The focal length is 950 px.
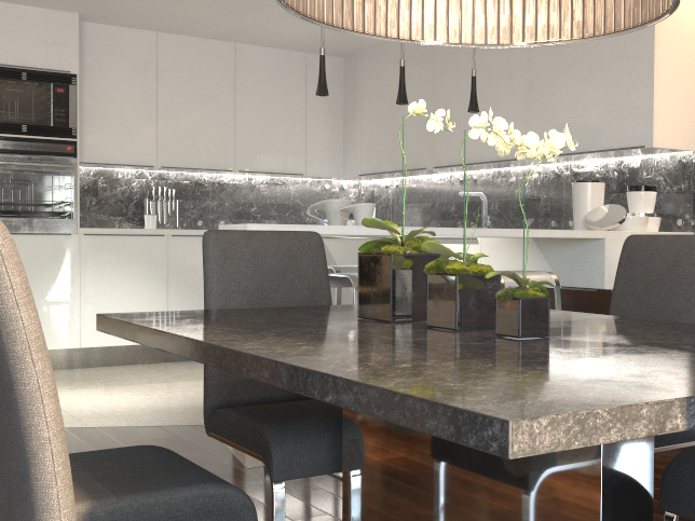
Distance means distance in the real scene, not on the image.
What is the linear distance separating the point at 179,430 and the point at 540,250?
86.1 inches

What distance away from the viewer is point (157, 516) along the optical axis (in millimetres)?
1757

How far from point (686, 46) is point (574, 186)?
1017mm

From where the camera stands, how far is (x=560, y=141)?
1803 mm

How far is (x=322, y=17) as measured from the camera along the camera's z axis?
2.10 metres

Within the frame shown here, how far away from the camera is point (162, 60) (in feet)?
24.9

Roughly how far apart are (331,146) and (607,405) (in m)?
7.33

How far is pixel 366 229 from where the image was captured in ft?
13.9

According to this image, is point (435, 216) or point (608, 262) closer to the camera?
point (608, 262)

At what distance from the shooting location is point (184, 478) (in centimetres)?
185

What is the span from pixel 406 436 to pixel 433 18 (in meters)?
0.90

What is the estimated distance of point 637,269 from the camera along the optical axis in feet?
8.87

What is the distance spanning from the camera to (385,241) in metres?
2.12

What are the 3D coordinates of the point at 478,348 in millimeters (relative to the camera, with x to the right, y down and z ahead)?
(218, 148, 1572)

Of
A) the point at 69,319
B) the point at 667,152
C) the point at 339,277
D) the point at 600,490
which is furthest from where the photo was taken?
the point at 69,319

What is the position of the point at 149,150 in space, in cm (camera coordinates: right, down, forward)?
(-147, -83, 755)

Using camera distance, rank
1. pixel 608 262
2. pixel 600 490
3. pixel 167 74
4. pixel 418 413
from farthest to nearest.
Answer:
pixel 167 74
pixel 608 262
pixel 600 490
pixel 418 413

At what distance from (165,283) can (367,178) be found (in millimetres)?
1986

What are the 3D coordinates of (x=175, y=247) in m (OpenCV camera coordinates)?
(-1.26, -0.10, 7.39)

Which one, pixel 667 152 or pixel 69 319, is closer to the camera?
pixel 667 152

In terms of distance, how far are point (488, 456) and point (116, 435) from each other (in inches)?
130

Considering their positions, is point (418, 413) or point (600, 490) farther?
point (600, 490)

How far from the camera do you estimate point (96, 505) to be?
5.62 feet
